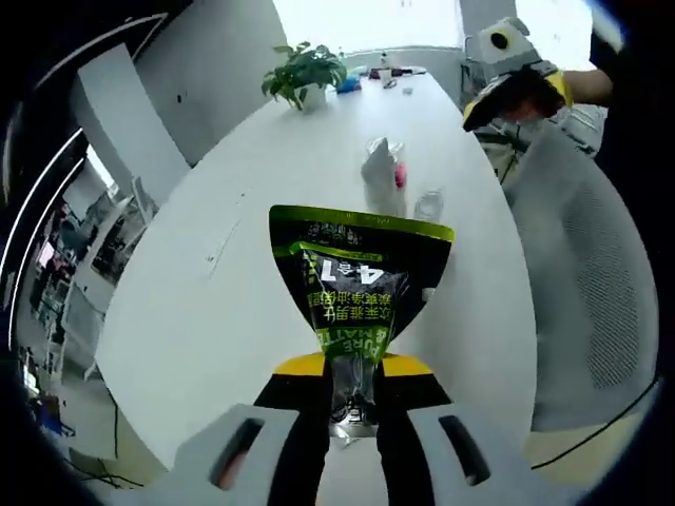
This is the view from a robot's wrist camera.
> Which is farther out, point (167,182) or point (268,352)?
point (167,182)
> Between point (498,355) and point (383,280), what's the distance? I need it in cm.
22.6
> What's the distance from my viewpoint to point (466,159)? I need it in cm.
41.9
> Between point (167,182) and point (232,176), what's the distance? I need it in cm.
234.8
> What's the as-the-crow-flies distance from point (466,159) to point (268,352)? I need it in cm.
54.3
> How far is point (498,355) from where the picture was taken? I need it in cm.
20.4
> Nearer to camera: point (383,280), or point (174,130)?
point (383,280)
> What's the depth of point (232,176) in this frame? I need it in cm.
63.2
